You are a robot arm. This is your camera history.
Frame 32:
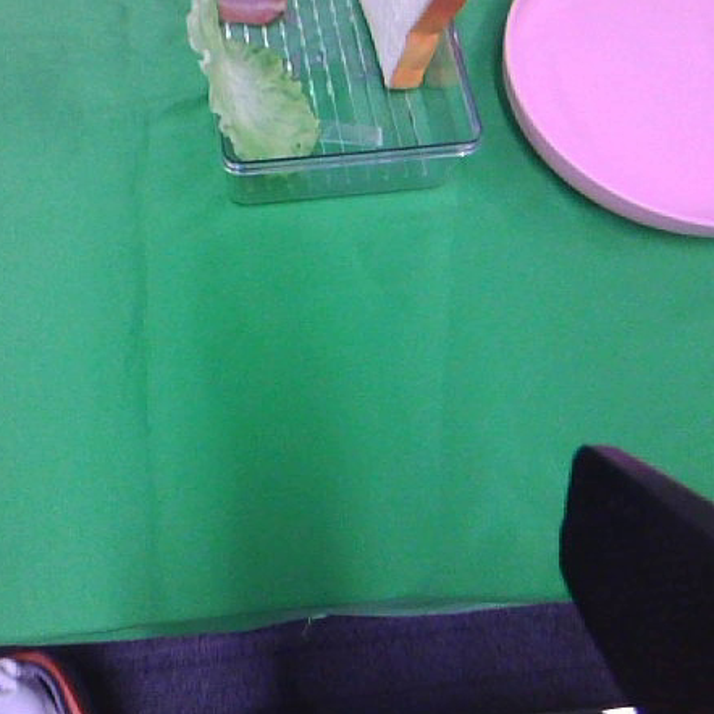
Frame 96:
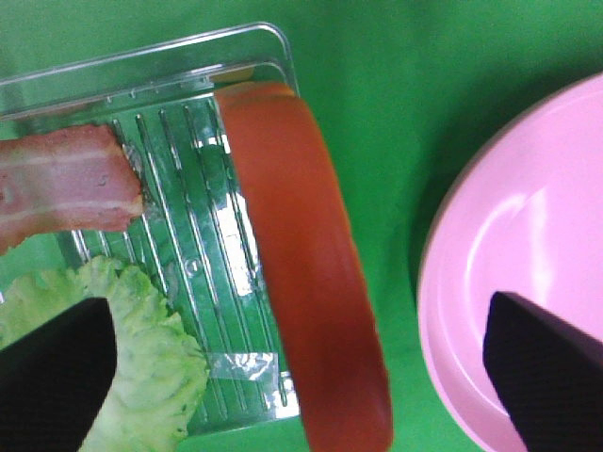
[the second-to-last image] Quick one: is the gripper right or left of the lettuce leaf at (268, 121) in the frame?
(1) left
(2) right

1

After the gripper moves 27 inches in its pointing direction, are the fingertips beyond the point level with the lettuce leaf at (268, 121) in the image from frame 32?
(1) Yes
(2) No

1

